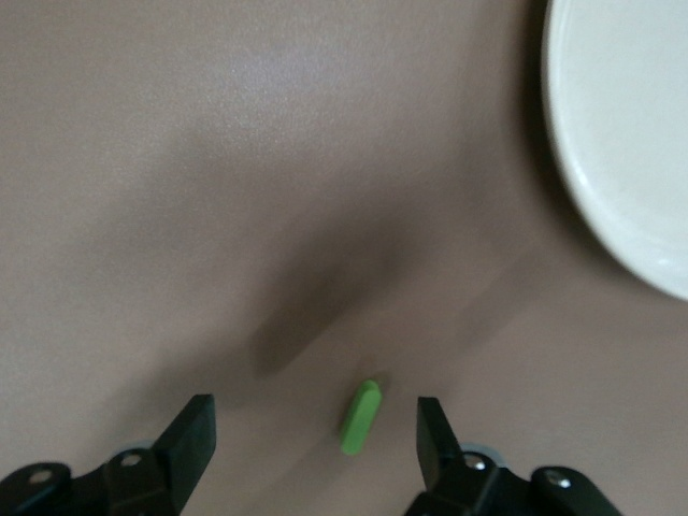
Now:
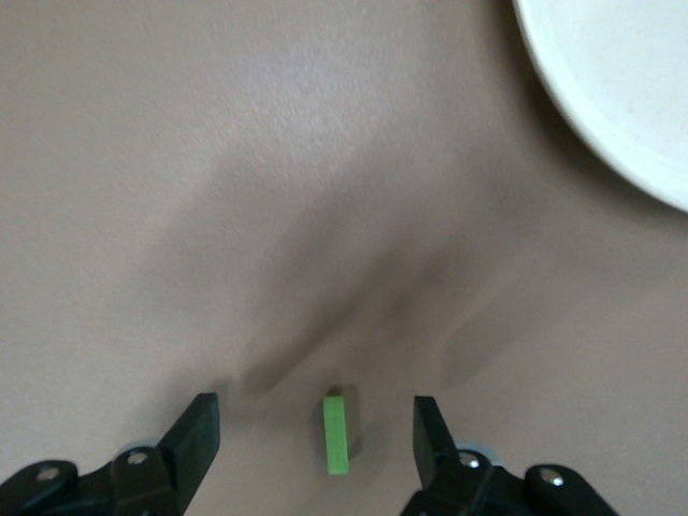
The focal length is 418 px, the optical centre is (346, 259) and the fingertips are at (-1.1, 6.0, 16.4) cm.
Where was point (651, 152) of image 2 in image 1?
[634, 226]
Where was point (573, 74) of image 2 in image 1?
[580, 152]
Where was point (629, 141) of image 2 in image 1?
[617, 215]
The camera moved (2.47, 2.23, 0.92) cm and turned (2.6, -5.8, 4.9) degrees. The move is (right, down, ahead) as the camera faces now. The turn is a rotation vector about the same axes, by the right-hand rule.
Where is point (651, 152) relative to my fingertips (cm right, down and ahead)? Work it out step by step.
Same point in image 1: (634, 226)
Lens distortion: small
Corrected for the turn = (634, 226) rotated by (-2.6, 5.8, -4.9) degrees = (696, 215)
Disparity in y = 215 - 152 = 63 px
Pixels from centre = 215 - 259 = -44 px
Depth = (focal length * move down - pixels from centre * move ahead) / disparity = (418 * 2.23 - (-44) * 0.92) / 63 = (932.14 - (-40.48)) / 63 = 972.62 / 63 = 15.4 cm
Right of the camera: about 11.4 cm
Down from the camera: about -4.0 cm
Offset = (right, down, depth) - fingertips = (11.4, -4.0, 15.4) - (-1.1, 6.0, 16.4) = (12.5, -10.0, -1.0) cm
Would the fingertips close on that exact spot? no
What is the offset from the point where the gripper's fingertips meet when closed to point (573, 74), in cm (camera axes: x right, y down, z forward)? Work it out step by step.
Same point in image 1: (580, 152)
Lens distortion: small
Corrected for the turn = (580, 152) rotated by (-2.6, 5.8, -4.9) degrees = (626, 143)
Disparity in y = 143 - 74 = 69 px
Pixels from centre = 143 - 259 = -116 px
Depth = (focal length * move down - pixels from centre * move ahead) / disparity = (418 * 2.23 - (-116) * 0.92) / 69 = (932.14 - (-106.72)) / 69 = 1038.86 / 69 = 15.1 cm
Right of the camera: about 8.3 cm
Down from the camera: about -6.8 cm
Offset = (right, down, depth) - fingertips = (8.3, -6.8, 15.1) - (-1.1, 6.0, 16.4) = (9.4, -12.8, -1.3) cm
Would the fingertips close on that exact spot? no
